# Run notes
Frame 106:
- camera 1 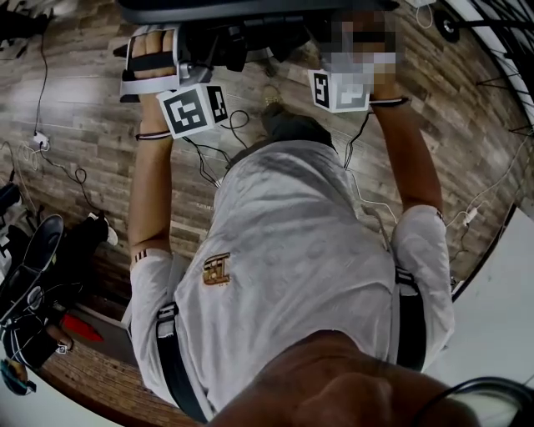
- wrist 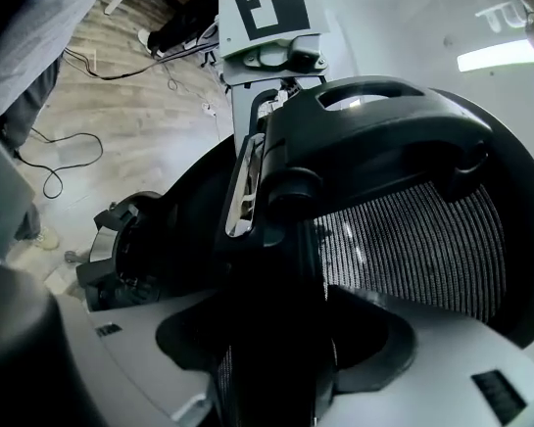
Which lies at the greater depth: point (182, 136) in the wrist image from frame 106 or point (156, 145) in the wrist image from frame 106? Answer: Point (182, 136) in the wrist image from frame 106.
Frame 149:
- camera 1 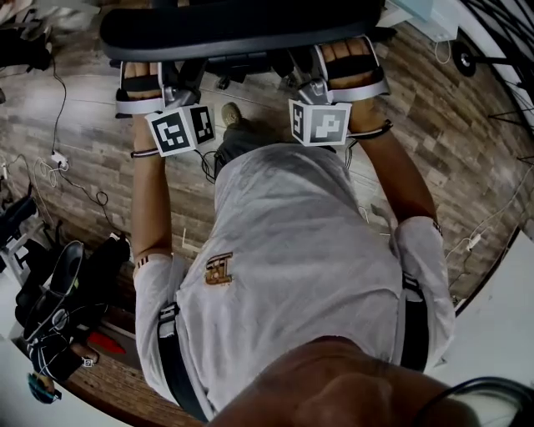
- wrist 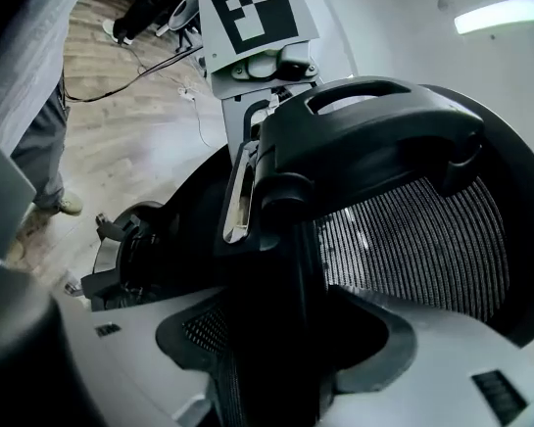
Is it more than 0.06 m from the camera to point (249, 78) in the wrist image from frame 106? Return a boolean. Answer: True
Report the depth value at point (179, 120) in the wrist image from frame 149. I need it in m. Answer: 1.60 m.
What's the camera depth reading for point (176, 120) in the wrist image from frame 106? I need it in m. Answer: 1.50 m.
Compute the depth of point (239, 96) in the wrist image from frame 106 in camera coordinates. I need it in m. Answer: 0.15 m.
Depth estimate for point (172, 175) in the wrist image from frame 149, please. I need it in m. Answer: 1.45 m.
